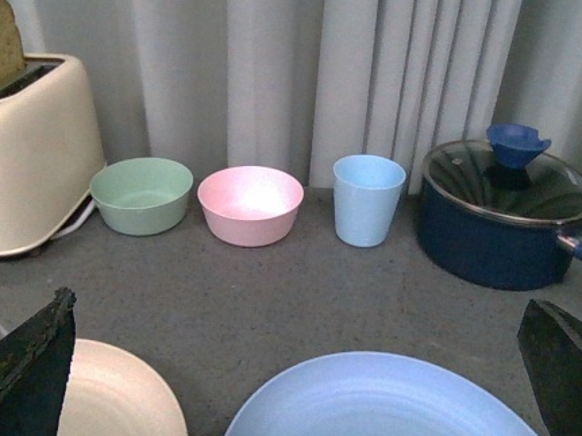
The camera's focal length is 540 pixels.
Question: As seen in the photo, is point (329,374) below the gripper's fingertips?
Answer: yes

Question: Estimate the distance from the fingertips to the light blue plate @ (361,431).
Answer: 32.9 centimeters

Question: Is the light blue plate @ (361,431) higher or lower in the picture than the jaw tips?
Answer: lower

